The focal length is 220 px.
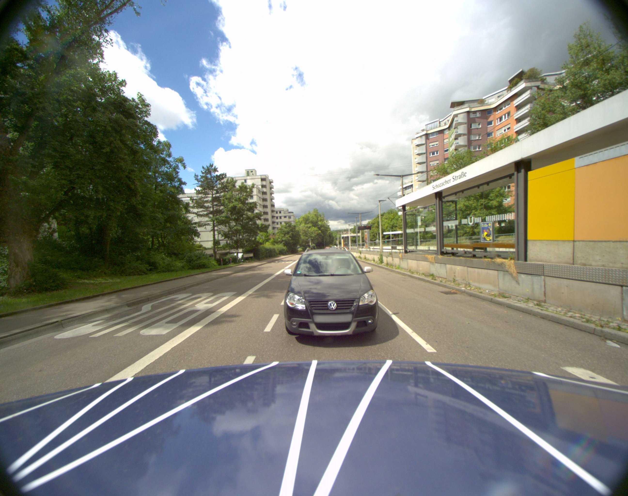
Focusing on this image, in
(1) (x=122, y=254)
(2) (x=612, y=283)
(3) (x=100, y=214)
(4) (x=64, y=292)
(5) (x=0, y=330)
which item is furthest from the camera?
(1) (x=122, y=254)

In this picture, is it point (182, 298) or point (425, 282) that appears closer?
point (182, 298)

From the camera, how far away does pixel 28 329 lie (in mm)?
4750

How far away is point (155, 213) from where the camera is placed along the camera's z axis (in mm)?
17575

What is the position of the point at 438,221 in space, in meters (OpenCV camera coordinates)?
(4.95, -1.15, 8.87)

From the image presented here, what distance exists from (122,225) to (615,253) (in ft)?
69.1

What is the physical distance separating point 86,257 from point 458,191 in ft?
71.7

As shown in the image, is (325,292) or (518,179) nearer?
(325,292)

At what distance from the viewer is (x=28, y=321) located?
17.7 feet

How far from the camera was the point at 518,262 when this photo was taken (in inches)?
213

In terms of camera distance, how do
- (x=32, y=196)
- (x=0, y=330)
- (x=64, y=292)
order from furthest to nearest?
(x=64, y=292)
(x=32, y=196)
(x=0, y=330)

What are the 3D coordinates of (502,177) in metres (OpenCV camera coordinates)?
(5.18, -2.02, 6.10)

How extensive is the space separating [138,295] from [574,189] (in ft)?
40.5

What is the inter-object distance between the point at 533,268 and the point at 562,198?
61.5 inches

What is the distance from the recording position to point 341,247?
54757 millimetres

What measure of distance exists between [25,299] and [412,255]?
649 inches

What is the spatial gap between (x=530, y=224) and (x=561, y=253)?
871 millimetres

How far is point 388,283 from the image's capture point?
959cm

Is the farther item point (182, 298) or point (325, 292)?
point (182, 298)

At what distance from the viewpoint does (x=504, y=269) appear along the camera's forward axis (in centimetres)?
571

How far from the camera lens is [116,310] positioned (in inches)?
245

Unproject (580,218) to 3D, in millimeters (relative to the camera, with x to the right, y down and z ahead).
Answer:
(4898, -596, 4065)

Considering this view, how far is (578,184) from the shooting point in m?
4.05
